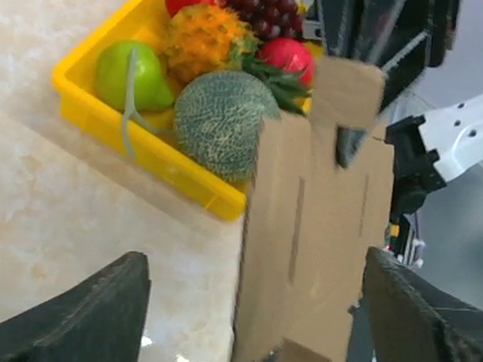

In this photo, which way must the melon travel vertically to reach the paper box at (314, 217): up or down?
Down
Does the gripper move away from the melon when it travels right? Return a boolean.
True
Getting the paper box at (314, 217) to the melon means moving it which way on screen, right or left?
Left
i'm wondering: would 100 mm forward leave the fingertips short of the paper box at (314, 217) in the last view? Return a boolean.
False
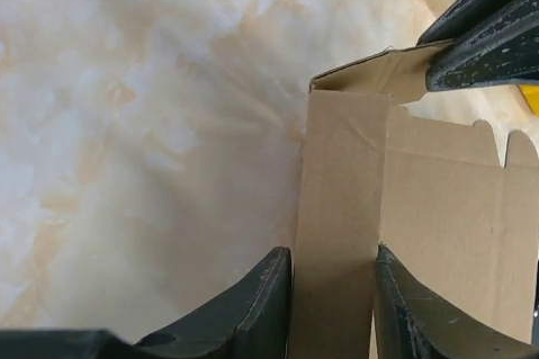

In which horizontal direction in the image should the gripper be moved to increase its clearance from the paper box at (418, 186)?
Left
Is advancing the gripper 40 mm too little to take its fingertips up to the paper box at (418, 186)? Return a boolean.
True
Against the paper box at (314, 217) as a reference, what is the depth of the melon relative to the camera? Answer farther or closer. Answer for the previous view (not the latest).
Farther
